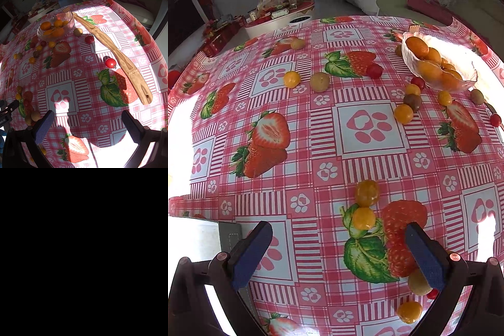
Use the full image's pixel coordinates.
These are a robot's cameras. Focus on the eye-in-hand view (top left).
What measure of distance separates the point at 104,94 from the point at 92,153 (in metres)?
0.141

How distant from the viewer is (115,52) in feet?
0.530

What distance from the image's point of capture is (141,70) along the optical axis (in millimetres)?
144

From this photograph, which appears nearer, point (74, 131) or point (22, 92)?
point (74, 131)

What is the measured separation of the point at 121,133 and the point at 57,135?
0.480 ft

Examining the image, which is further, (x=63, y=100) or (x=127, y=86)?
(x=63, y=100)

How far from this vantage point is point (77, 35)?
196 millimetres

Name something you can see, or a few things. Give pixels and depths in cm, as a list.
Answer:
- red cherry tomato (110, 63): 15.0 cm
- bowl (68, 24): 17.4 cm
- long bamboo scoop (115, 54): 16.2 cm

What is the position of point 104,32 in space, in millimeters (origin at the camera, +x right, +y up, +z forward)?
(58, 151, 190)

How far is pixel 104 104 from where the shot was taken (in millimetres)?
151

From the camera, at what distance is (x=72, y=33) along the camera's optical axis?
0.217 metres

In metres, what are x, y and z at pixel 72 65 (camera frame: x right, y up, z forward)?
(-0.026, 0.044, 0.186)

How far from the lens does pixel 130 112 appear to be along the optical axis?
13.5 centimetres

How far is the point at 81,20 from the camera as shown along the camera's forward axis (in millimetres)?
218

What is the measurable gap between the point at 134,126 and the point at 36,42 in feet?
1.242

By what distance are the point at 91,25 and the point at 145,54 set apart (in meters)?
0.178

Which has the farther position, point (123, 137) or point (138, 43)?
point (138, 43)

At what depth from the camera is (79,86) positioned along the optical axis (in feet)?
0.559
